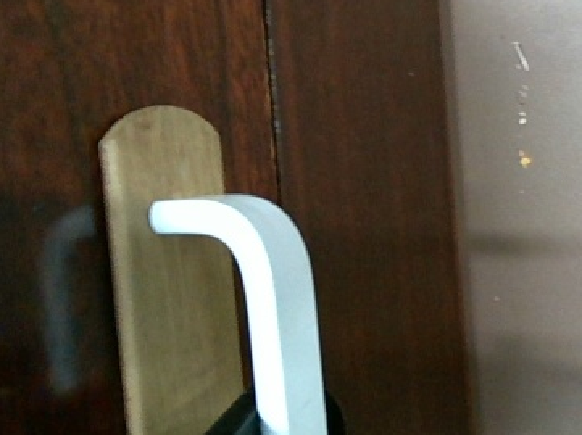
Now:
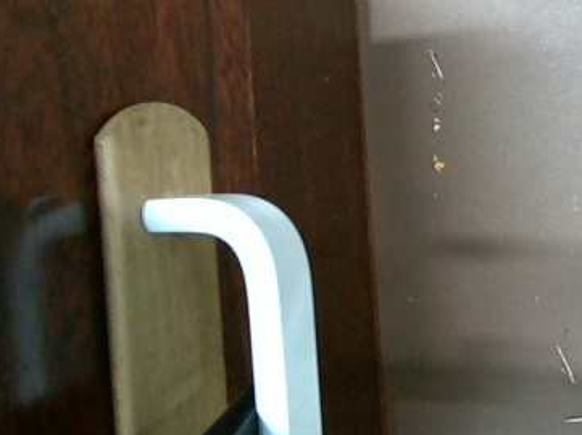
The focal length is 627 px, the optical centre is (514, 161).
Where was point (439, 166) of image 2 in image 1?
[525, 162]
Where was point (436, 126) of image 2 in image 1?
[522, 120]
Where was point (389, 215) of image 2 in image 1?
[474, 212]
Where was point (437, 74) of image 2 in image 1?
[523, 66]
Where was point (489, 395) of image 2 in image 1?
[579, 399]
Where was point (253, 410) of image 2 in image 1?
on the gripper
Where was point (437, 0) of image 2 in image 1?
out of view
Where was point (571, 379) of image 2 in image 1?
out of view
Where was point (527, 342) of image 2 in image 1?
out of view
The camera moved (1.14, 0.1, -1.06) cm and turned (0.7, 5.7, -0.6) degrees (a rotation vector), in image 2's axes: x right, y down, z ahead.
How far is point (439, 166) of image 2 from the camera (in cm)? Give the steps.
In image 1: (525, 162)
Lens distortion: small
With the camera's turn undone = (525, 162) rotated by (-0.7, -5.7, 0.6) degrees = (462, 169)
Disparity in x = 462 - 439 = 23 px
Pixels from centre = 462 - 514 = -52 px
Depth = (focal length * move right - pixels from centre * move ahead) / disparity = (627 * 1.14 - (-52) * (-1.06)) / 23 = (714.78 - 55.12) / 23 = 659.66 / 23 = 28.7 cm
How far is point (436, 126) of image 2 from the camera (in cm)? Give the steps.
In image 1: (522, 120)
Lens distortion: small
With the camera's turn undone = (522, 120) rotated by (-0.7, -5.7, 0.6) degrees = (460, 127)
Disparity in x = 460 - 436 = 24 px
Pixels from centre = 460 - 514 = -54 px
Depth = (focal length * move right - pixels from centre * move ahead) / disparity = (627 * 1.14 - (-54) * (-1.06)) / 24 = (714.78 - 57.24) / 24 = 657.54 / 24 = 27.4 cm
